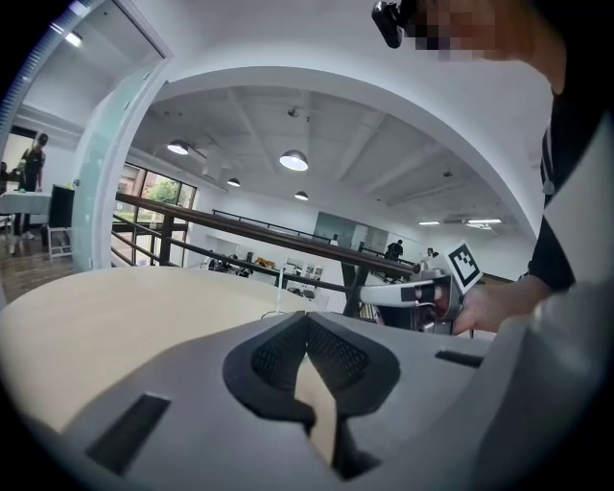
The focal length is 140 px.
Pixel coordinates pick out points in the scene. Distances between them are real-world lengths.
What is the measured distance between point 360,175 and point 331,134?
7.276 ft

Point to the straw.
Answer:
(279,291)

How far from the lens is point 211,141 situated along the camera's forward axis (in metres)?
3.575

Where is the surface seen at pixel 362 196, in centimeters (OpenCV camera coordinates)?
(251.9, -211.7, 608.1)

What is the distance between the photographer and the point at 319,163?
481.5cm

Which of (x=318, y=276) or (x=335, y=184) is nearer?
(x=335, y=184)

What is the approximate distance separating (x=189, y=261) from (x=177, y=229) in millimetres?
1752

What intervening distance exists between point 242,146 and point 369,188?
16.553 feet

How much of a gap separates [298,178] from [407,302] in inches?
259.01

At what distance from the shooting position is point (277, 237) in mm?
781

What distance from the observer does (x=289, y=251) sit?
682.1cm

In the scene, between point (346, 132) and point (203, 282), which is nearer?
point (203, 282)

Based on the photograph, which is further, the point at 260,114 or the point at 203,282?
the point at 260,114

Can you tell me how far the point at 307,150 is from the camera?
4.037m

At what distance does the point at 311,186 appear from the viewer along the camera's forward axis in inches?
239.98

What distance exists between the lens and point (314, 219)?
644.9cm

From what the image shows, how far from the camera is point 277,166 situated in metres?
5.590

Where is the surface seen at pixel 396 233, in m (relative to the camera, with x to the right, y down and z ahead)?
(4.393, -0.470, 6.338)
